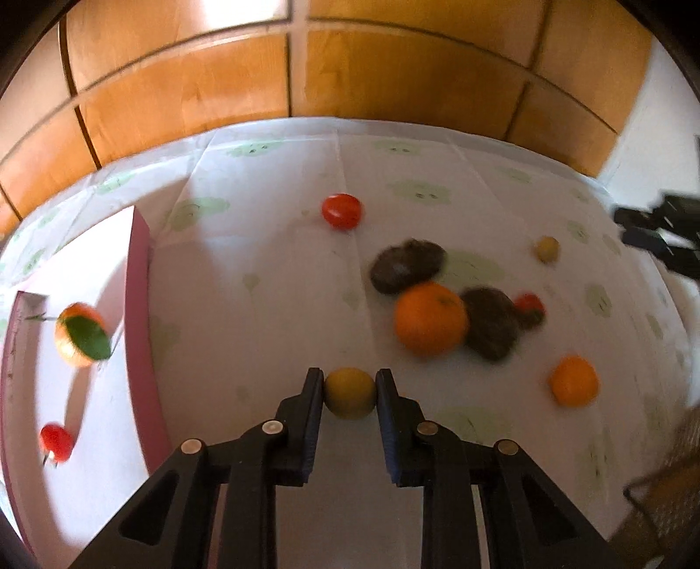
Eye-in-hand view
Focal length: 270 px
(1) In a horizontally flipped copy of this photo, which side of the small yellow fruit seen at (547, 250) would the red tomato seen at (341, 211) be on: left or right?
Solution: right
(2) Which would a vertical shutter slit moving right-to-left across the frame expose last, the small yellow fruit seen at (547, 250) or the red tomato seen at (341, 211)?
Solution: the red tomato
